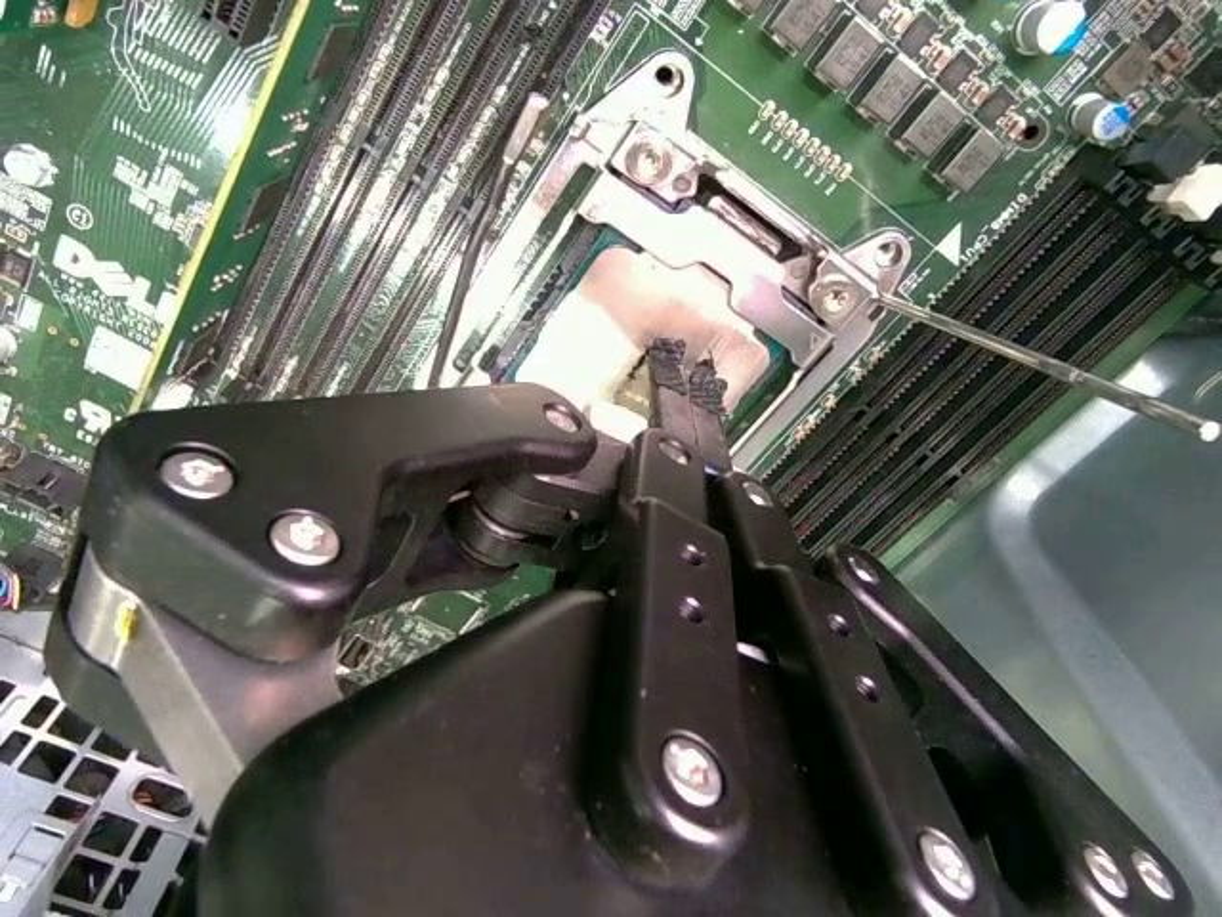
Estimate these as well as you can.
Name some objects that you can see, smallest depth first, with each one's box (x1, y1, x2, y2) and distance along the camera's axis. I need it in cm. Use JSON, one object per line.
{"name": "cylindrical capacitor", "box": [1069, 94, 1132, 145], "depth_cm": 13.2}
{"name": "green circuit board", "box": [0, 0, 1222, 550], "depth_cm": 14.5}
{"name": "green motherboard", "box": [0, 0, 1222, 556], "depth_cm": 15.0}
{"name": "perforated metal grille", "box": [0, 615, 202, 917], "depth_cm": 21.9}

